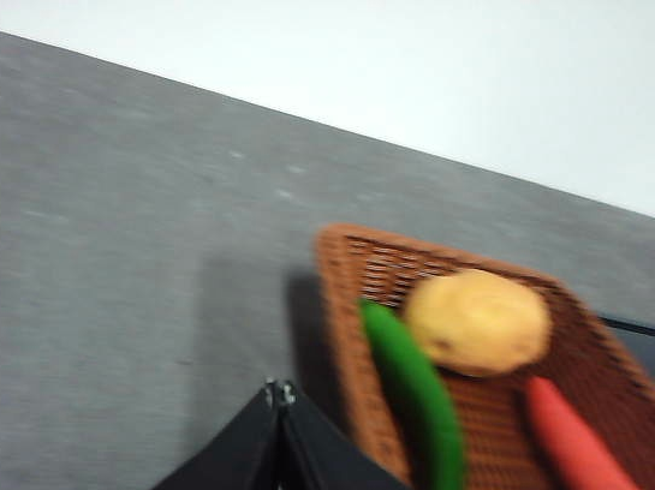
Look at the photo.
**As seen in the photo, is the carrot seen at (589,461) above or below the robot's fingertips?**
Below.

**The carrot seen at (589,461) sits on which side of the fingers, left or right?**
Right.

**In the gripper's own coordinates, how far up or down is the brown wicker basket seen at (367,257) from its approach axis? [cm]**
Down: 3.9 centimetres.

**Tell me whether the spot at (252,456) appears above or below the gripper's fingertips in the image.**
Below.

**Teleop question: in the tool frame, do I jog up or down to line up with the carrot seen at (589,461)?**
Down.

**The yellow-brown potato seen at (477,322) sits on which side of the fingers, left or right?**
Right.

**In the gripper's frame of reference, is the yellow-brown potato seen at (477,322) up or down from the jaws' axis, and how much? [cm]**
Down: 5.8 centimetres.

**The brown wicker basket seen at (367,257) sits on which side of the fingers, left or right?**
Right.

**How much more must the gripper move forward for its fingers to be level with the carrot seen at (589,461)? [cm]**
~11.7 centimetres.

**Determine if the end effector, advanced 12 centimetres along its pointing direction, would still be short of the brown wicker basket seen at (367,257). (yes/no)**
Yes.

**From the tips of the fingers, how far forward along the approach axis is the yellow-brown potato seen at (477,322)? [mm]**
~176 millimetres.

